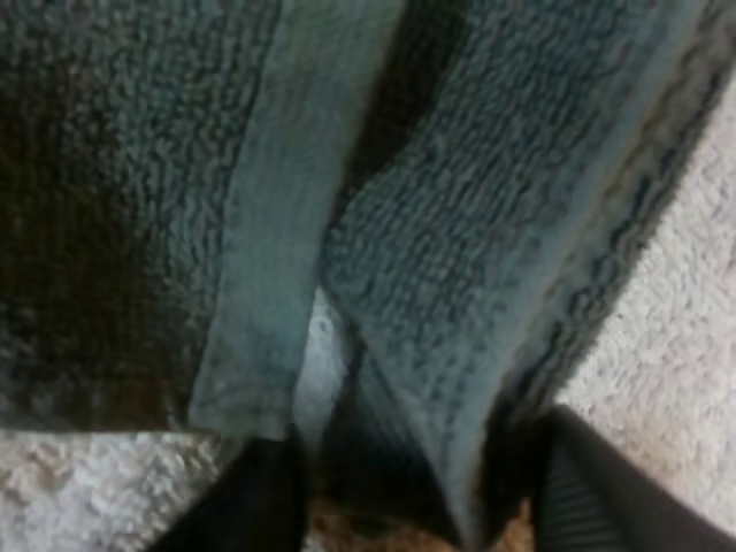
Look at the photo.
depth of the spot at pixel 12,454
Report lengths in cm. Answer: 10.5 centimetres
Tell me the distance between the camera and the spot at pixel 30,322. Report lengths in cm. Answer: 9.7 centimetres
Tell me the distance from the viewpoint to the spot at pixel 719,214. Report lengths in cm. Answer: 13.4 centimetres
